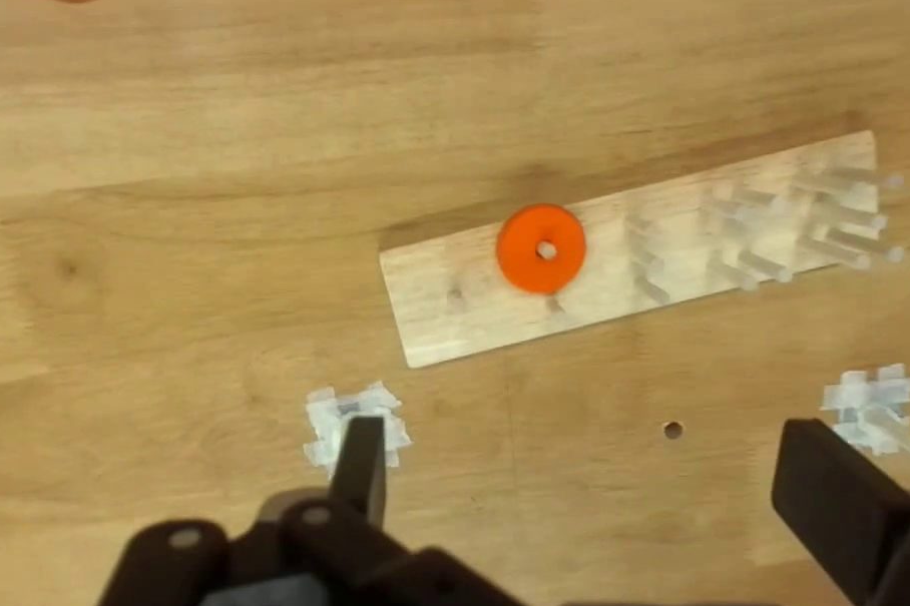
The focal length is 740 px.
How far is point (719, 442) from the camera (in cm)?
35.7
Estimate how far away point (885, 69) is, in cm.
30.9
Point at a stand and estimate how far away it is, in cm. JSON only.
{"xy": [431, 321], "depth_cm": 32.2}
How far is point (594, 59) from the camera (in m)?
0.30
